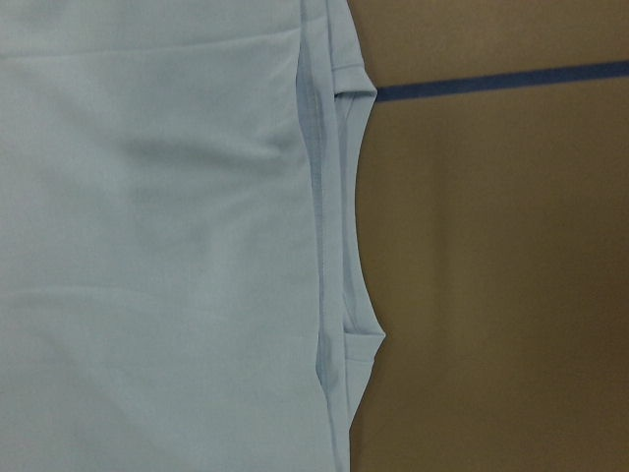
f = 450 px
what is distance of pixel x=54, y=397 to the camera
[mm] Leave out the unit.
326

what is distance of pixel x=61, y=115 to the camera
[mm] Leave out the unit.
323

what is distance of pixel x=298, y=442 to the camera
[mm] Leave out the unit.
303

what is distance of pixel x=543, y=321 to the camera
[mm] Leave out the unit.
283

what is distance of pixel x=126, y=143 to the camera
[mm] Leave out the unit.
316

